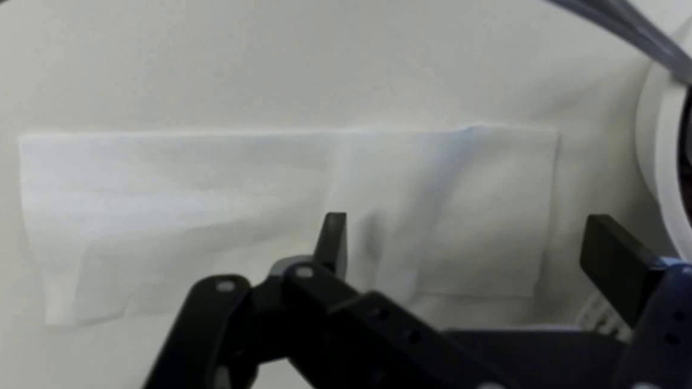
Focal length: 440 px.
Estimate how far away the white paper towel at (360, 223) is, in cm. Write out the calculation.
Real size ≈ 22.6 cm
Edge pixels: (26, 230), (549, 220)
Size in pixels = sqrt((549 - 26)^2 + (230 - 220)^2) = 523 px
Depth = focal length * real size / size in pixels = 440 * 22.6 / 523 = 19.0 cm
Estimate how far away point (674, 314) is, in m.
0.092
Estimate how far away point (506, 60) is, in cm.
18.8
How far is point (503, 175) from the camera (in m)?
0.199
